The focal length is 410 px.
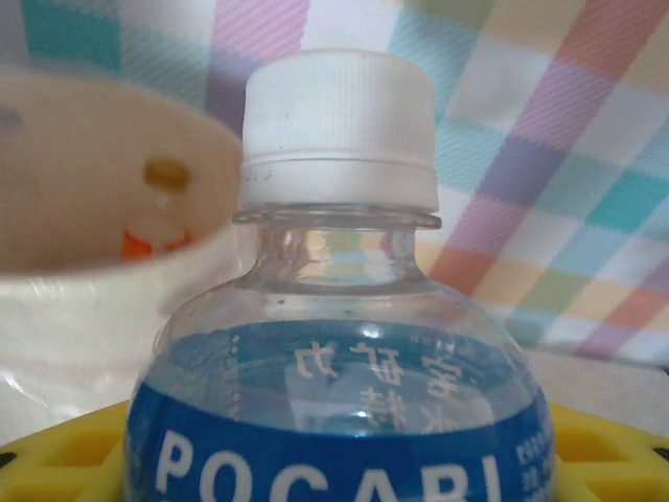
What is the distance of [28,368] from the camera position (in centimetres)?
23.6

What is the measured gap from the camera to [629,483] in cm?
5.7

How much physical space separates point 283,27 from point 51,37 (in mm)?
230

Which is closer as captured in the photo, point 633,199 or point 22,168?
point 22,168

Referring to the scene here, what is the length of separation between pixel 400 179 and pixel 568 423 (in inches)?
2.12

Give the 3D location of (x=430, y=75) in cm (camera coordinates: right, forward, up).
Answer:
(11.0, 44.3, 19.1)

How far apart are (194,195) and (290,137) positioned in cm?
34.4

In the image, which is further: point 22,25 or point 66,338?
point 22,25

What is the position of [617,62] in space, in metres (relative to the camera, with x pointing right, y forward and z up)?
(0.314, 0.441, 0.207)

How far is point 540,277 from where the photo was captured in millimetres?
639

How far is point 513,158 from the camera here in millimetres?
509

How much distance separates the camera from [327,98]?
8.1cm

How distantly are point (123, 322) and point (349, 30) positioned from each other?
1.140ft

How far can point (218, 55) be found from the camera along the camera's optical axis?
1.383 ft

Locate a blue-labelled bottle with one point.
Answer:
(335, 345)

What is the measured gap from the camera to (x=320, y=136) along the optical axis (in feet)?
0.262

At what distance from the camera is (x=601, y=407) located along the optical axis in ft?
2.180

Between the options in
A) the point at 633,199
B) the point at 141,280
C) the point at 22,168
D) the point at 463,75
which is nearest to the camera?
the point at 141,280
